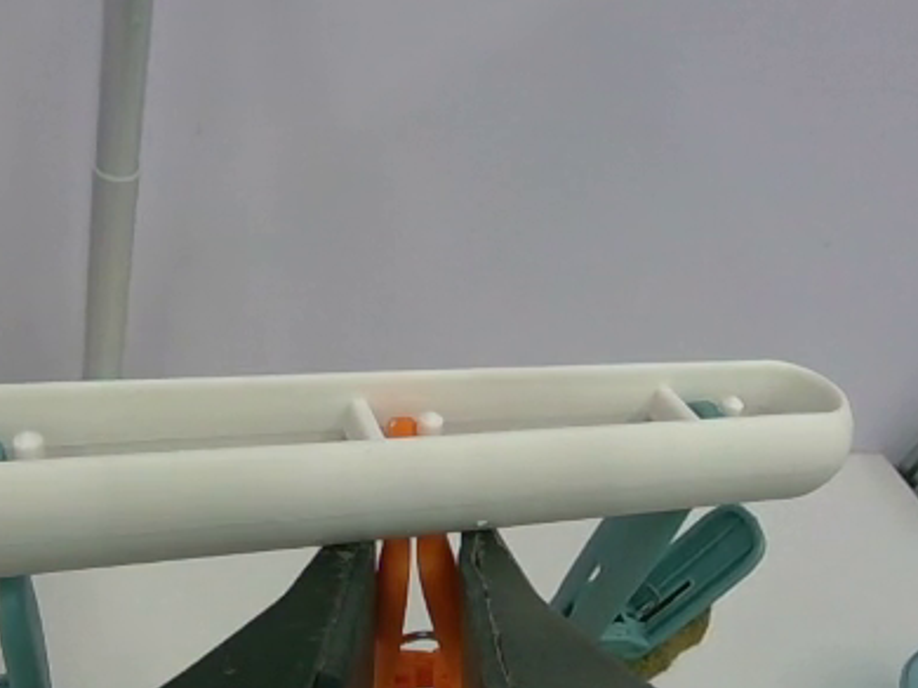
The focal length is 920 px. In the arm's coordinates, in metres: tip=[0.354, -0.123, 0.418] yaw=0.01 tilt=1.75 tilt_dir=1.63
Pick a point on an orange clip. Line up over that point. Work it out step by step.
Orange clip: pixel (415, 684)
Spot straight below the gripper: (415, 546)
Gap right in the image ≈ 0.003 m
Gap up in the image ≈ -0.019 m
Image right, in the arm's axes = (cos(yaw), sin(yaw)) = (cos(0.01), sin(0.01)) = (1.000, 0.010)
Image up, in the arm's axes = (-sin(yaw), cos(yaw)) = (-0.010, 1.000)
Move = gap right * image right + gap up * image up = 0.003 * (1.000, 0.010) + (-0.019) * (-0.010, 1.000) = (0.003, -0.019) m
New position = tip + move = (0.354, -0.123) + (0.003, -0.019) = (0.357, -0.142) m
Length of the move = sqrt(0.003^2 + (-0.019)^2) = 0.019 m
Already lined up (within 0.02 m)? 0.019 < 0.02, so yes
